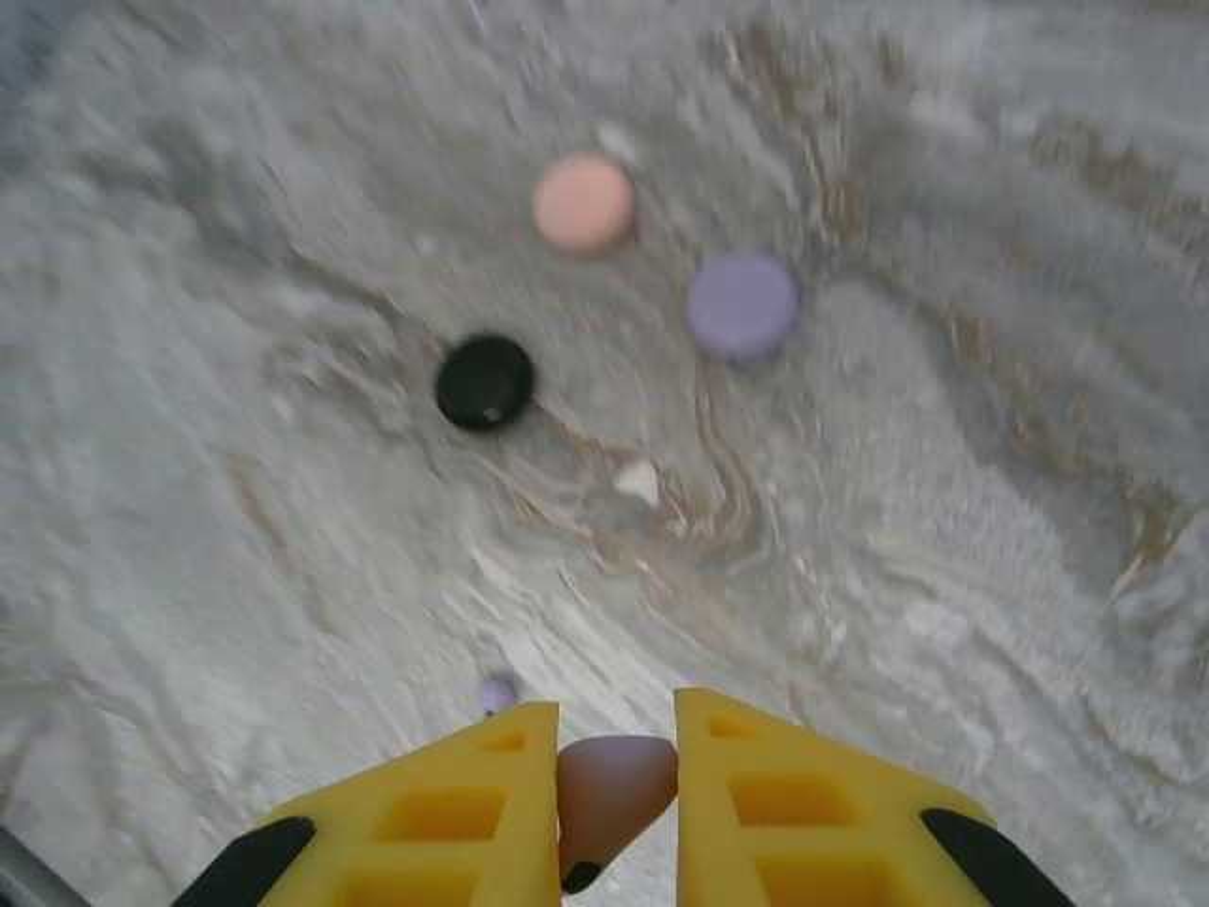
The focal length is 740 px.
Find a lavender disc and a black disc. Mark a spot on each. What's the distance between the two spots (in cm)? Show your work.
Lavender disc: at (741, 308), depth: about 31.9 cm
Black disc: at (486, 378), depth: about 34.4 cm
Offset in the image plane: about 11.8 cm
Depth offset = 34.4 - 31.9 = 2.5 cm
Straight-line distance = sqrt(offset in the image plane^2 + depth offset^2) = sqrt(11.8^2 + 2.5^2) = 12.1 cm
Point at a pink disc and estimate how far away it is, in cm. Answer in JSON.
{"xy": [582, 201], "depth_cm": 35.5}
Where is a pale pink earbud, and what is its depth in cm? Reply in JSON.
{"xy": [614, 783], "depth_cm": 9.3}
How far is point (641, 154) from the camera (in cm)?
37.6
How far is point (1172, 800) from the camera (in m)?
0.25
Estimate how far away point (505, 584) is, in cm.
33.6
